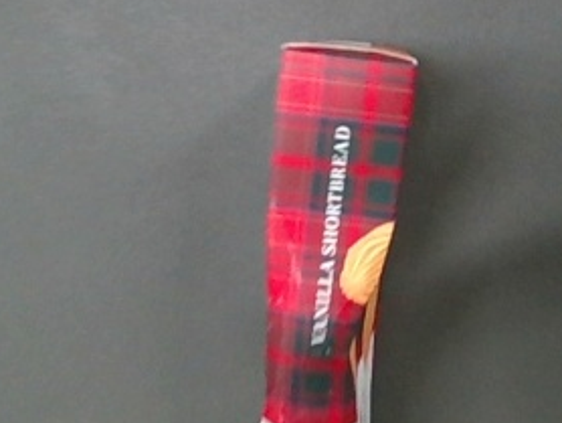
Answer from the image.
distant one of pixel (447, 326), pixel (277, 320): Pixel (447, 326)
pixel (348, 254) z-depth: 9.6 inches
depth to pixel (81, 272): 14.3 inches
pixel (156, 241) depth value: 14.0 inches
